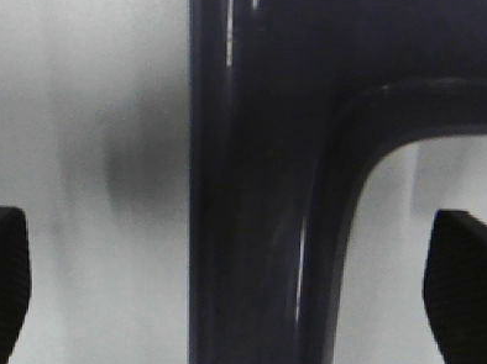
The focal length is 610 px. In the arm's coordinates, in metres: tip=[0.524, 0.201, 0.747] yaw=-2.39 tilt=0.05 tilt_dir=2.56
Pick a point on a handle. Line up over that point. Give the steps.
Handle: pixel (252, 195)
Where the gripper would land: (229, 209)
Error right in the picture ≈ 0.005 m
Error up in the picture ≈ 0.004 m
Picture right, in the arm's axes = (cos(yaw), sin(yaw)) = (cos(-2.39), sin(-2.39)) = (-0.731, -0.683)
Picture up, in the arm's axes = (-sin(yaw), cos(yaw)) = (0.683, -0.731)
Move = error right · picture right + error up · picture up = 0.005 · (-0.731, -0.683) + 0.004 · (0.683, -0.731) = (-0.001, -0.006) m
Target = tip + move = (0.524, 0.201) + (-0.001, -0.006) = (0.523, 0.195) m
Distance to move = √((-0.001)² + (-0.006)²) = 0.006 m
Lined up to begin with (within 0.02 m)? 0.006 < 0.02, so yes
